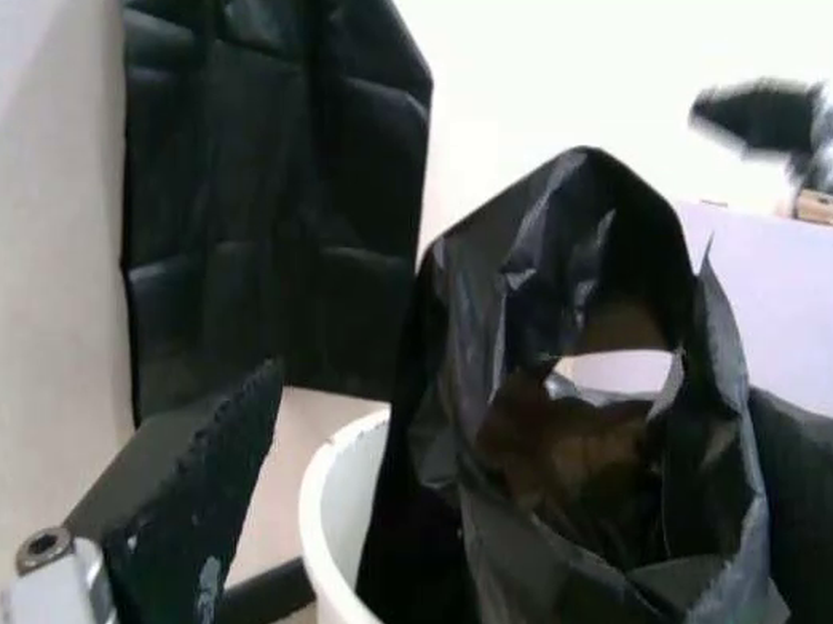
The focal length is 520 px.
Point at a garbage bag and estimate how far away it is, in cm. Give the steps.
Position in the image: (275, 171)
Endpoints: (124, 205), (420, 204)
Span in pixels = √((420 − 124)² + (205 − 204)²) = 296 px
True span ≈ 25.7 cm
Depth = focal length × true span ÷ span in pixels = 520 × 25.7 ÷ 296 = 45.1 cm
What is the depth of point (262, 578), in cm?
58.9
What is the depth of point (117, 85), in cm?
38.1
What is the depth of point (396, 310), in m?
0.531
